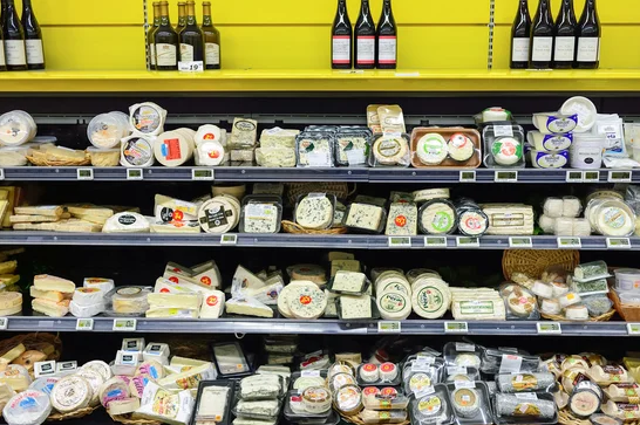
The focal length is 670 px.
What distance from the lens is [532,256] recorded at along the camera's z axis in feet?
11.6

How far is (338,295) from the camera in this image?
11.1 ft

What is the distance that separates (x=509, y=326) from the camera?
3.24m

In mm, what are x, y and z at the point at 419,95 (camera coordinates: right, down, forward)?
(544, -644, 3652)

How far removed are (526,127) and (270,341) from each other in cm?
186

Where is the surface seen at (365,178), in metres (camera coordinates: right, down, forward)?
(0.22, -0.16, 3.18)

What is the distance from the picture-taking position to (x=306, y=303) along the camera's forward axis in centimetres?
332

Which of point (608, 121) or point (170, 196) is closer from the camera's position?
point (608, 121)

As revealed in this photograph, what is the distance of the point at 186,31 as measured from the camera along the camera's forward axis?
3.48 meters

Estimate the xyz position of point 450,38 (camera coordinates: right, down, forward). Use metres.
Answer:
(0.70, -0.94, 3.56)

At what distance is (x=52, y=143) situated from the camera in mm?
3482

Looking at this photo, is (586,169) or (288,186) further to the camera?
(288,186)

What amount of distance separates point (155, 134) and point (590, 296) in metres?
2.31

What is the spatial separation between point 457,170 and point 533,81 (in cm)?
57

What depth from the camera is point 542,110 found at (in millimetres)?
3704

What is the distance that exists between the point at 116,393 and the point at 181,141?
1.25 m

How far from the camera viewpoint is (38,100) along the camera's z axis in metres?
3.81

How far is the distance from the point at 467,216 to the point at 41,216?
2.15 metres

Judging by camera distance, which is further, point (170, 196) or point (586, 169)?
point (170, 196)

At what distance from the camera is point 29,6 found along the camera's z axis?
11.8ft

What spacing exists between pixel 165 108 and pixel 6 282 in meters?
1.26
